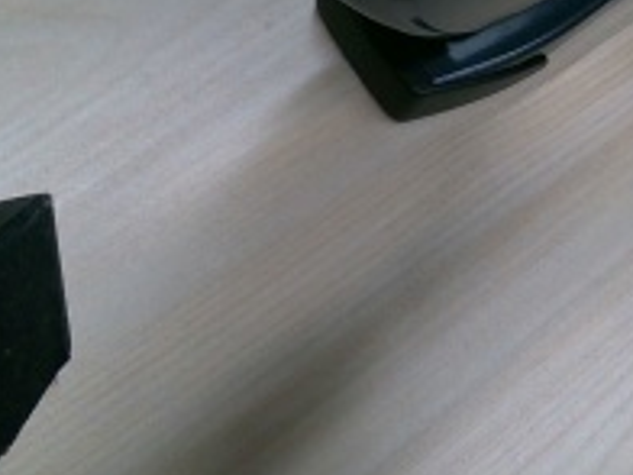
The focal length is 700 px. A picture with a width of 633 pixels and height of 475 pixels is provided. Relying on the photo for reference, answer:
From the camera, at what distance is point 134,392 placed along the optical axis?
15.7 centimetres

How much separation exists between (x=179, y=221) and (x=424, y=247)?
0.201 feet

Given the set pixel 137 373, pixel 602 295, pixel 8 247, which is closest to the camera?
pixel 8 247

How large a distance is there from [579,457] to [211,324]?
3.68 inches

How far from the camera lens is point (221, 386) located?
0.160m

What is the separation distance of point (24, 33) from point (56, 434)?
99 mm

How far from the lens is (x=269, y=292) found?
0.168 metres

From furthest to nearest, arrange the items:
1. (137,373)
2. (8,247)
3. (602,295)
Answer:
(602,295)
(137,373)
(8,247)

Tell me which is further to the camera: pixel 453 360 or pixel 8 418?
pixel 453 360

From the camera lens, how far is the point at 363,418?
16.2 centimetres

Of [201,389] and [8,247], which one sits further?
[201,389]

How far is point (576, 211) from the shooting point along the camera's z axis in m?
0.186

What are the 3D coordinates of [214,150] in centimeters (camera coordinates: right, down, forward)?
(-2.5, -2.2, 17.8)

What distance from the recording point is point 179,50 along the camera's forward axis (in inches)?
7.28

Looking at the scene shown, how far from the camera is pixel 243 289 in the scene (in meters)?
0.168

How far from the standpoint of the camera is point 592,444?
0.168m

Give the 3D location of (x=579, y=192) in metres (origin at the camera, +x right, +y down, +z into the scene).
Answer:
(0.073, -0.012, 0.189)

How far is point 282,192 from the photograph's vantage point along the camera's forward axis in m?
0.177

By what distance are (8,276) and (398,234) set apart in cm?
11.1

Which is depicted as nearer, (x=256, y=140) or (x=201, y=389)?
(x=201, y=389)

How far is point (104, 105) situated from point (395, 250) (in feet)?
0.267

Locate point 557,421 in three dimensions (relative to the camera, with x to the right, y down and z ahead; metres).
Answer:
(0.059, 0.045, 0.168)

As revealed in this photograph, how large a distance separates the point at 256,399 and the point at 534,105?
11.1 cm
